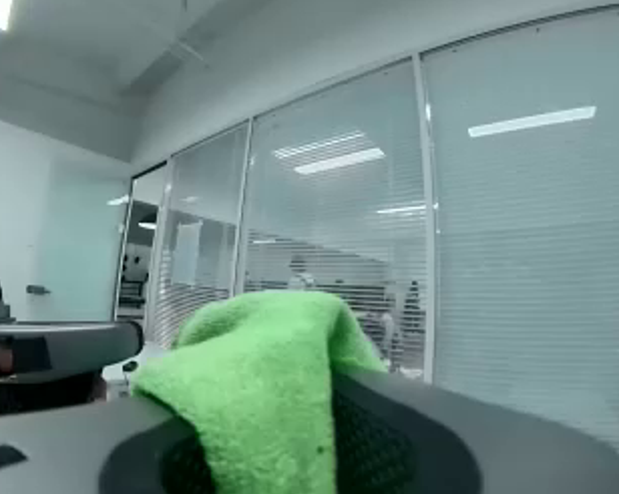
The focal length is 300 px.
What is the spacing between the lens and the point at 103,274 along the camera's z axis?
2.784 metres

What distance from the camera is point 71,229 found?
2.512m

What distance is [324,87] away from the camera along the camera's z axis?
59.43 inches

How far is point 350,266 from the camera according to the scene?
4.307ft

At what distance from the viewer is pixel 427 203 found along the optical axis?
1.136 metres

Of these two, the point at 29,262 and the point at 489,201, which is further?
the point at 29,262

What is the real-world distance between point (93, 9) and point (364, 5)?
7.731 ft

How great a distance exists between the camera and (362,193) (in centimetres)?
131.8

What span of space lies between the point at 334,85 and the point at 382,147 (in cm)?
50.1

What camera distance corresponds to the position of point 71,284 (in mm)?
2512

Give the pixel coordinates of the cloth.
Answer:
(268, 462)

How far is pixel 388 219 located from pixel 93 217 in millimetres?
2929

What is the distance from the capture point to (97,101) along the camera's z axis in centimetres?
263.2

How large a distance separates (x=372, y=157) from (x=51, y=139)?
3.041 meters

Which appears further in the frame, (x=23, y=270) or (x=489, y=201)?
(x=23, y=270)

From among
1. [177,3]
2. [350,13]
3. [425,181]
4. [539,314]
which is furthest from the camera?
[177,3]

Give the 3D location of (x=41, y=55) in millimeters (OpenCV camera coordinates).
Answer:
(-2728, -1884, 2072)

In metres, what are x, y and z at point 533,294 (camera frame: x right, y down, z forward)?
(0.738, 0.169, 0.887)
